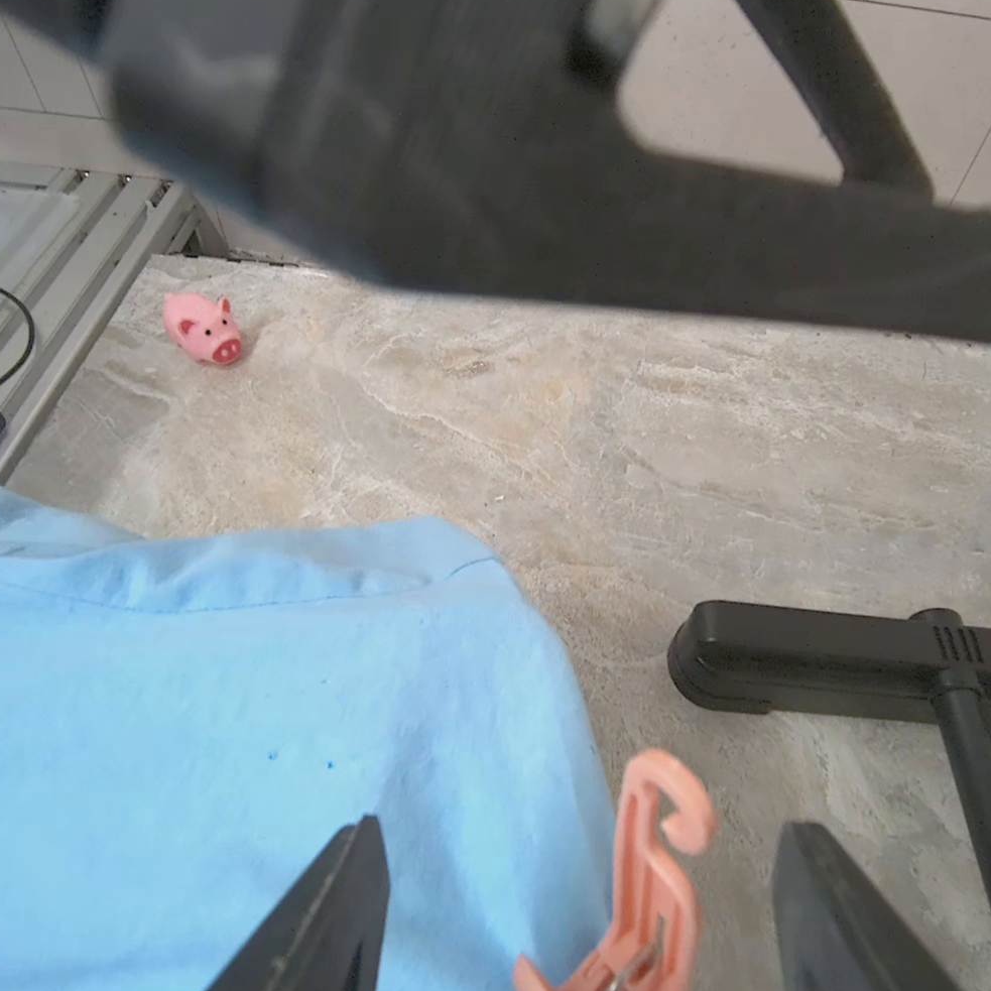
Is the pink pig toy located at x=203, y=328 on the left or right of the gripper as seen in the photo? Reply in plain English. To center on the pink pig toy located at x=203, y=328, the arm must translate left.
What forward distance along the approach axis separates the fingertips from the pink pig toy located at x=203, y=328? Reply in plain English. To be level with the pink pig toy located at x=203, y=328, the gripper must still advance 13.1 inches.
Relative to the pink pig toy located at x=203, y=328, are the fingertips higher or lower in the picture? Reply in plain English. In the picture, the fingertips appear lower than the pink pig toy located at x=203, y=328.
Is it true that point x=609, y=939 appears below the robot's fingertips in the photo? Yes.
